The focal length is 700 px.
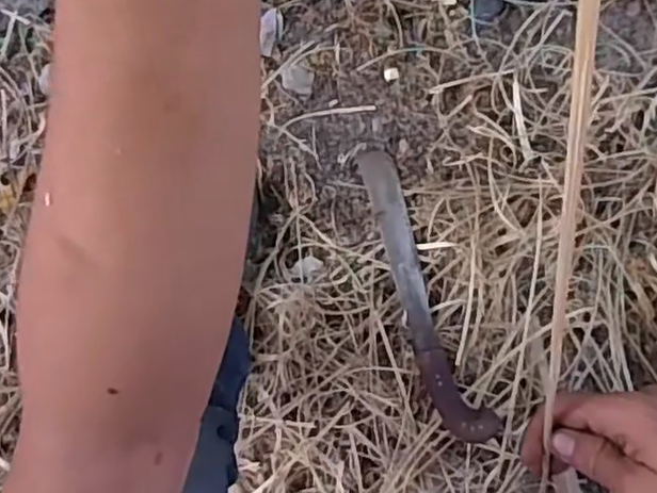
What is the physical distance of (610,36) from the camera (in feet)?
3.46

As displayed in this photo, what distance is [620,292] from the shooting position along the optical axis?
0.95 metres

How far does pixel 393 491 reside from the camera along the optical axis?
859 millimetres

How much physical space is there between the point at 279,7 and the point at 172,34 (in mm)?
856

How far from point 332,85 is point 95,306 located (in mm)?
799

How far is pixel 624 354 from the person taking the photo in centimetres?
93.6

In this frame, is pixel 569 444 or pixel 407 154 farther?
pixel 407 154

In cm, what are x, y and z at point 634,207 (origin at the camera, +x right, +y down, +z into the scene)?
(42.2, -5.4, 97.2)

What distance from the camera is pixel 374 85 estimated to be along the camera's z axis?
99.1 cm

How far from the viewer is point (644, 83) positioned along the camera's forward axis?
101.0 cm

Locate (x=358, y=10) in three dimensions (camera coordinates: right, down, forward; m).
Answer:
(0.042, -0.331, 0.988)

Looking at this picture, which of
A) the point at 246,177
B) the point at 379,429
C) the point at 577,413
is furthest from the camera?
the point at 379,429

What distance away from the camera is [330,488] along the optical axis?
864 mm

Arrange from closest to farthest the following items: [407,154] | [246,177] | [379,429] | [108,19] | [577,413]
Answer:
[108,19], [246,177], [577,413], [379,429], [407,154]

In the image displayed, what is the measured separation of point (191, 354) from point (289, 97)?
29.51 inches

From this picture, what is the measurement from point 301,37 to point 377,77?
0.12 meters

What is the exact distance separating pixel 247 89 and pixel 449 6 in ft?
2.84

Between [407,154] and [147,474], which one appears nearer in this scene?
[147,474]

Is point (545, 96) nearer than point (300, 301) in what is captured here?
No

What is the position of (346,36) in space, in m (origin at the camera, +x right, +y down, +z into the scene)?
(0.025, -0.293, 0.986)

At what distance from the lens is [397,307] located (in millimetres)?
927

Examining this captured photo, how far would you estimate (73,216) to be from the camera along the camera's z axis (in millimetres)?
213

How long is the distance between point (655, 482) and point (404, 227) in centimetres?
60.2
